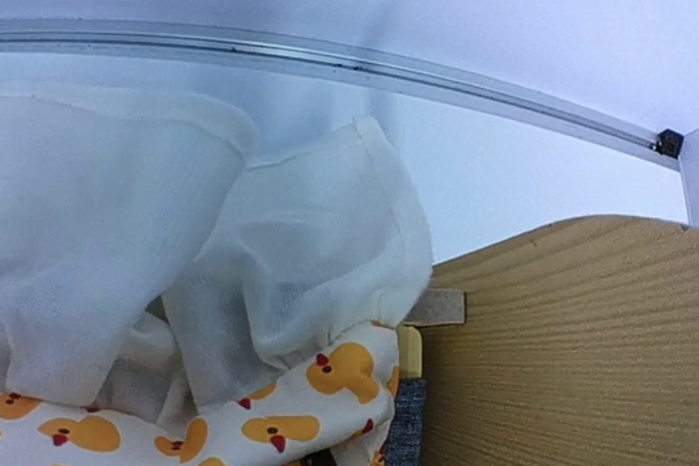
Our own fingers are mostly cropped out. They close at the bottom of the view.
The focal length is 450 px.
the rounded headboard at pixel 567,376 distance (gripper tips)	6.4 centimeters
